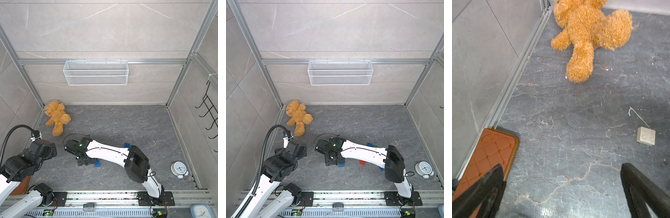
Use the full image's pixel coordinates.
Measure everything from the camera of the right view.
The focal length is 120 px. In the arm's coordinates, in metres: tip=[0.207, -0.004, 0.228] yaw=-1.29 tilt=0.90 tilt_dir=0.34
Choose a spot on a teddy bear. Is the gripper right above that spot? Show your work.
Teddy bear: pixel (589, 34)
Where the gripper would land: (570, 167)
Gap right in the picture: about 0.065 m
Gap up in the picture: about 0.323 m
Picture right, in the arm's axes = (cos(yaw), sin(yaw)) = (cos(-1.29), sin(-1.29)) = (0.277, -0.961)
Picture up, in the arm's axes = (-sin(yaw), cos(yaw)) = (0.961, 0.277)
Move = gap right * picture right + gap up * picture up = 0.065 * (0.277, -0.961) + 0.323 * (0.961, 0.277) = (0.328, 0.027) m
Target = tip + move = (0.207, -0.004) + (0.328, 0.027) = (0.535, 0.023) m
Distance to move = sqrt(0.328^2 + 0.027^2) = 0.329 m
Lined up (within 0.02 m)? 0.329 >= 0.02, so no
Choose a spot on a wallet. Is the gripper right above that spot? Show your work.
Wallet: pixel (491, 154)
Where the gripper would land: (570, 167)
Gap right in the picture: about -0.187 m
Gap up in the picture: about 0.025 m
Picture right, in the arm's axes = (cos(yaw), sin(yaw)) = (cos(-1.29), sin(-1.29)) = (0.277, -0.961)
Picture up, in the arm's axes = (-sin(yaw), cos(yaw)) = (0.961, 0.277)
Move = gap right * picture right + gap up * picture up = -0.187 * (0.277, -0.961) + 0.025 * (0.961, 0.277) = (-0.028, 0.187) m
Target = tip + move = (0.207, -0.004) + (-0.028, 0.187) = (0.179, 0.183) m
Distance to move = sqrt((-0.028)^2 + 0.187^2) = 0.189 m
Lined up (within 0.02 m)? 0.189 >= 0.02, so no
